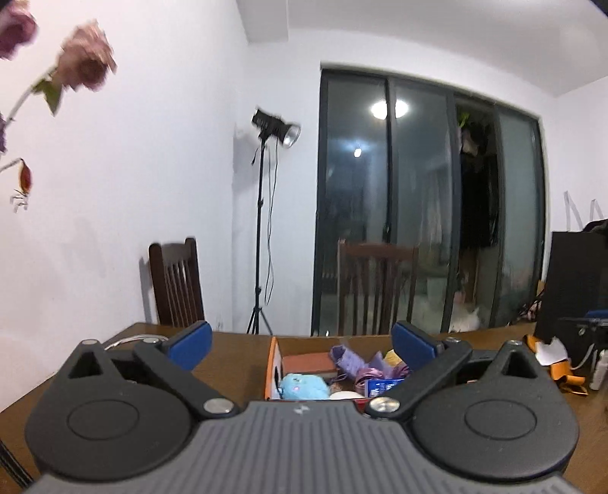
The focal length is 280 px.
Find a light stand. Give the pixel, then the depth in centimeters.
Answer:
(259, 228), 180.4 centimeters

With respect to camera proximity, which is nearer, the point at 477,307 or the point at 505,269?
the point at 505,269

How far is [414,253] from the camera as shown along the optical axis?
130.2cm

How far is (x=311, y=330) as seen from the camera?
2.10 metres

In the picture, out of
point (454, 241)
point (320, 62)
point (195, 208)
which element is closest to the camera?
point (195, 208)

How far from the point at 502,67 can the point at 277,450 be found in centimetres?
321.8

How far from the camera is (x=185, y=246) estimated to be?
3.515ft

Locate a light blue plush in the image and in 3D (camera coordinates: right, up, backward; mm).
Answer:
(304, 385), at (3, -211, -420)

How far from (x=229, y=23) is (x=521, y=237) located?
2.95m

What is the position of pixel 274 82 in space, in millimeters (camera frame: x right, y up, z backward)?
(-214, 1315, -1896)

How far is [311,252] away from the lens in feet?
6.64

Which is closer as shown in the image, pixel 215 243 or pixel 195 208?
pixel 195 208

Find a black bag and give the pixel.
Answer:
(577, 281)

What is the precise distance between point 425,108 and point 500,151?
2.721 ft

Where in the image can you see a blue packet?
(384,385)

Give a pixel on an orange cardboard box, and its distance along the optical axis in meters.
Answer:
(273, 364), 0.439 meters

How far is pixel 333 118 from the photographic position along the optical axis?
2.05 m

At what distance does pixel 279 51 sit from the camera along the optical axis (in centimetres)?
186.5

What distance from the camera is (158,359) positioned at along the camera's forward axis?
0.08 metres

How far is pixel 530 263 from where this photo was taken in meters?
2.13

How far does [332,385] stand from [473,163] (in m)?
3.08

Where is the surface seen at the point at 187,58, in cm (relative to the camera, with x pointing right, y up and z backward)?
(-47.2, 80.3, -89.7)
